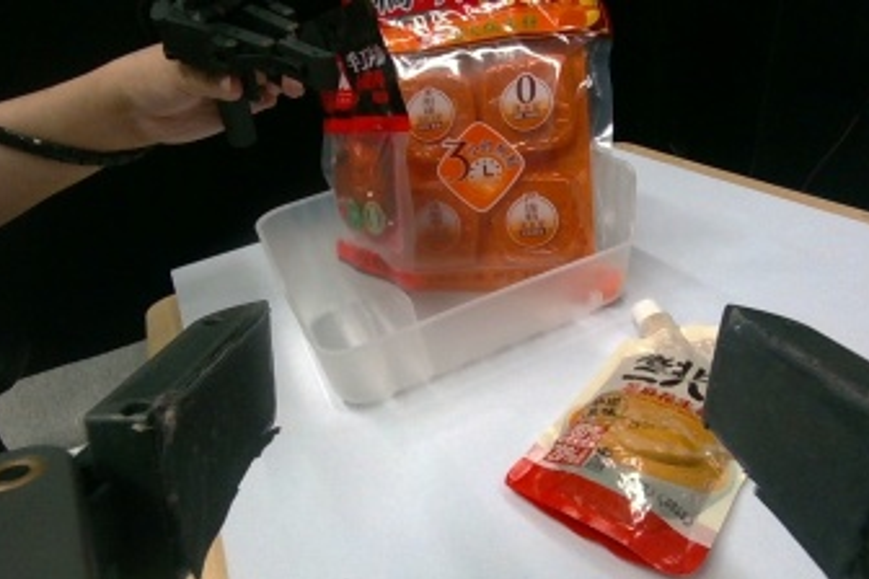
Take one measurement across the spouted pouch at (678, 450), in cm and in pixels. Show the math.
True span ≈ 8.6 cm
Opposite edges: (586, 392), (739, 489)
Span in the image = √((739 − 586)² + (489 − 392)²) = 181 px
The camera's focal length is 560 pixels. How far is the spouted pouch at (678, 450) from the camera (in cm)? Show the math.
Depth = focal length × true span ÷ span in the image = 560 × 8.6 ÷ 181 = 26.6 cm
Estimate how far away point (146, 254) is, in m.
1.318
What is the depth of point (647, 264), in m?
0.433
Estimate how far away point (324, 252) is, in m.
0.431
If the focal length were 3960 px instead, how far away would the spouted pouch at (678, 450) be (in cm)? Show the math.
Depth = focal length × true span ÷ span in the image = 3960 × 8.6 ÷ 181 = 188.2 cm
